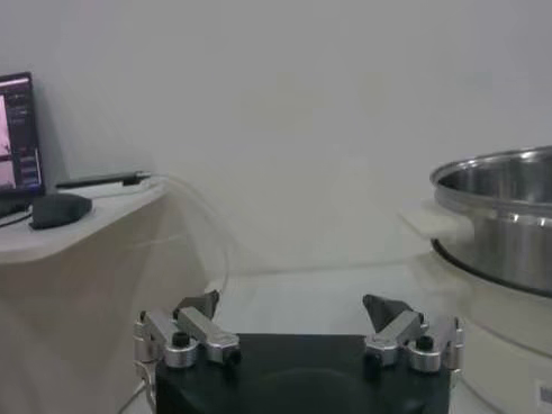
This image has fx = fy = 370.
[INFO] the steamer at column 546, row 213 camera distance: 26 centimetres
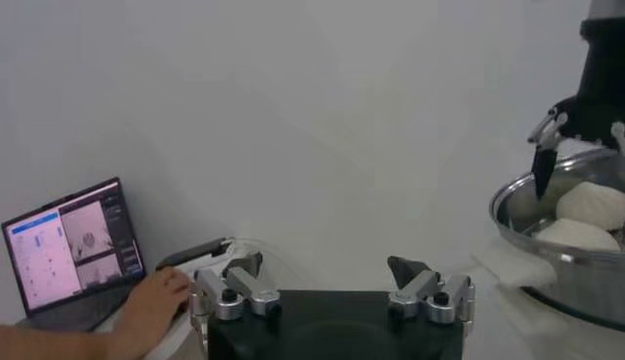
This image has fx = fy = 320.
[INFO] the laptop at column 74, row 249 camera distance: 75 centimetres
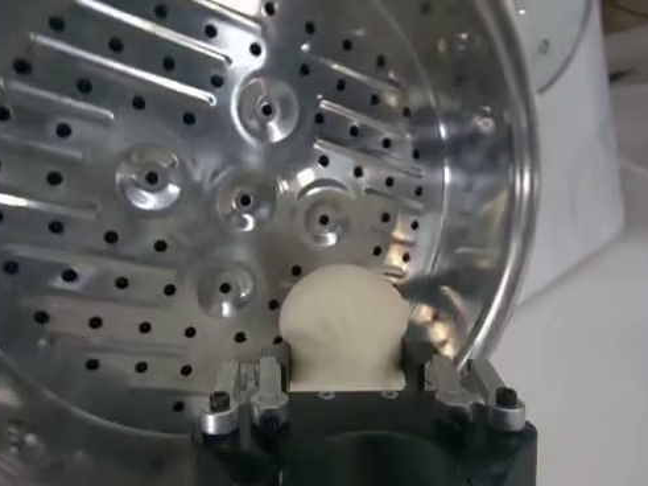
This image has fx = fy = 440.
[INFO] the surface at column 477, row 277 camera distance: 28 centimetres
